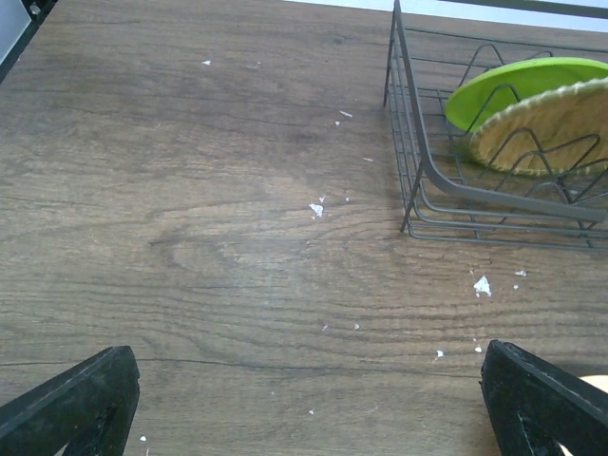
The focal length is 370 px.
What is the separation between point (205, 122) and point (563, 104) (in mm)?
329

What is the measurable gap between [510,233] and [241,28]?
1.387 feet

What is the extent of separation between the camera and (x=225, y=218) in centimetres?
34.0

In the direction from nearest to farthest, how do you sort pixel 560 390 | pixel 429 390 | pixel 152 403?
pixel 560 390
pixel 152 403
pixel 429 390

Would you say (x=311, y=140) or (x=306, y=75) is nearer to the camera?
(x=311, y=140)

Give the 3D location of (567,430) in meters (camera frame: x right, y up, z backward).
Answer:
(0.046, -0.035, -0.065)

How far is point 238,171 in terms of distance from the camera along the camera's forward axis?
370 mm

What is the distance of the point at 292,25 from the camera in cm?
51.3

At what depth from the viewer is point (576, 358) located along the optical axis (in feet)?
0.985

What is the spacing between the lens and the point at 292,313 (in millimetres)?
299

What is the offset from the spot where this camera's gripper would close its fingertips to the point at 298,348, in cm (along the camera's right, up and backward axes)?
(-0.8, -5.5, -19.0)

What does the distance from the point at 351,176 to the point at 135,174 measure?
21.3cm

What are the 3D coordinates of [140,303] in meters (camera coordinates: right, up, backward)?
(-0.133, -0.057, -0.293)

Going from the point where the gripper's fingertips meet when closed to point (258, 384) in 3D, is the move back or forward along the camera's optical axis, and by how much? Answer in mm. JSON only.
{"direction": "forward", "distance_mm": 174}

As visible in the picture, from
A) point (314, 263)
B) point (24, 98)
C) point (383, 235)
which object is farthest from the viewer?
point (24, 98)

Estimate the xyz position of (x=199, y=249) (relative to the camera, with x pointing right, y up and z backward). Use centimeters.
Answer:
(-9.4, -1.6, -32.2)

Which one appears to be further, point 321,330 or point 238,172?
point 238,172

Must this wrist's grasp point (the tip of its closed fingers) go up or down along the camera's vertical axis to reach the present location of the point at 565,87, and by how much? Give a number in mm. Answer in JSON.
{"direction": "up", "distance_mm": 137}

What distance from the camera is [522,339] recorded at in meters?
0.305

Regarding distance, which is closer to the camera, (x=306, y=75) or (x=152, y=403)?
(x=152, y=403)

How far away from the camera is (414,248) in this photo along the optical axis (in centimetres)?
34.1

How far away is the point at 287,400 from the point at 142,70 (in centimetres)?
39.9

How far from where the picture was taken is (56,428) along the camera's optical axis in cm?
6.6

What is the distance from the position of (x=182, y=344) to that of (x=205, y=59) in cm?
34.9

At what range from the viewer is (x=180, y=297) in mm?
298

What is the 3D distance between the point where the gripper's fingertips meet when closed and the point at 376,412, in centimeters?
20.2
